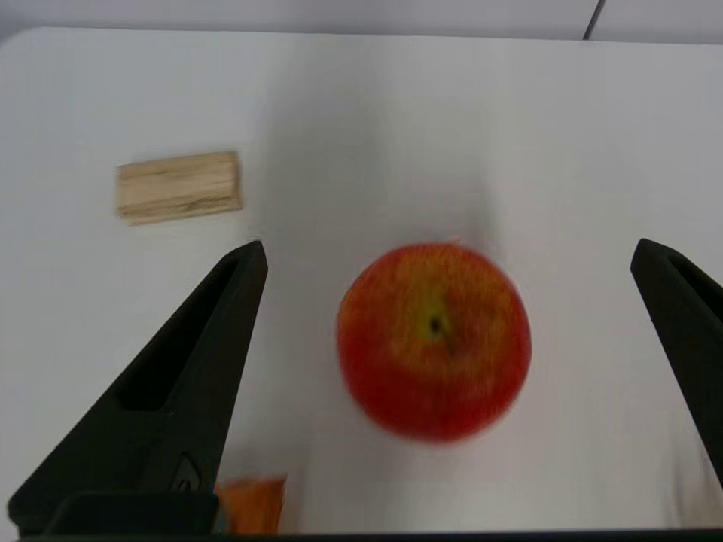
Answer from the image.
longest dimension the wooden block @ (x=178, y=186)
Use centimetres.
Looks like 6.4 centimetres.
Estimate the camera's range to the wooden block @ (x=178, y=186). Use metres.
0.257 metres from the camera.
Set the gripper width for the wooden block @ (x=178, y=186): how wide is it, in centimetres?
About 3.4 centimetres, judging by the image.
